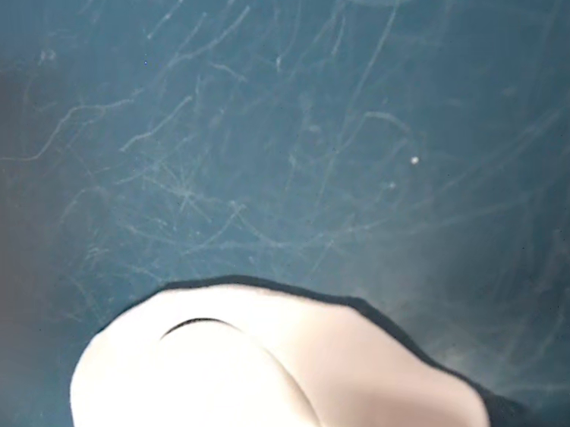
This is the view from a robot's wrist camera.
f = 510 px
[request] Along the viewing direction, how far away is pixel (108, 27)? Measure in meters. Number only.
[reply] 0.144
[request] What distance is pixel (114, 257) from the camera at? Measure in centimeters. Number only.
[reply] 15.6
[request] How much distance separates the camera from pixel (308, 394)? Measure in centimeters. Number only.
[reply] 11.8
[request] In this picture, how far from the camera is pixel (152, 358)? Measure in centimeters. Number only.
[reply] 14.9
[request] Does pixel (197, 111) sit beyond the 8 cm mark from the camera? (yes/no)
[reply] yes
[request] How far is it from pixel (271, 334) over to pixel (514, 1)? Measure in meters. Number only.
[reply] 0.080
